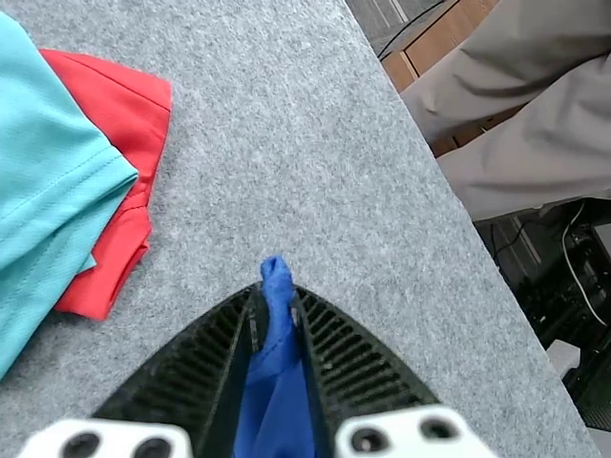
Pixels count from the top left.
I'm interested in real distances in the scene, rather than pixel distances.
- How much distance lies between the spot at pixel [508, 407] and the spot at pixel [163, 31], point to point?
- 0.345 meters
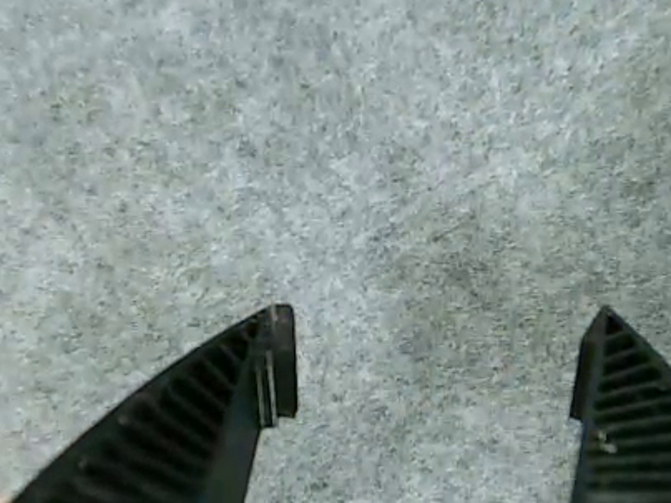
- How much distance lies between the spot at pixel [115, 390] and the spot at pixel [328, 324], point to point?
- 0.059 meters
